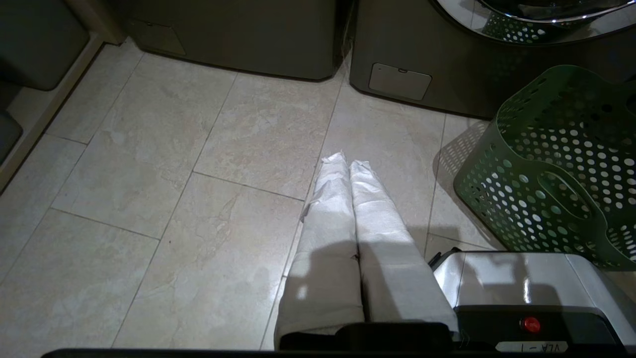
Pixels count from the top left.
Input: What's the camera's distance to pixel x=132, y=45 in mm?
Output: About 1105 millimetres
Input: Estimate the distance that separates pixel x=237, y=155 and pixel x=169, y=230. In mm, please.
Output: About 277 millimetres
Input: Pixel x=169, y=230 and pixel x=597, y=315: which is further from the camera?
Output: Pixel x=169, y=230
Input: How far away does pixel x=186, y=340 sit from the point where this was shot in mm?
Output: About 766 millimetres
Input: Depth reading at pixel x=358, y=114 in mm?
Output: About 999 millimetres
Input: What's the distance from my viewpoint to pixel x=237, y=155 in mm?
Output: About 947 millimetres
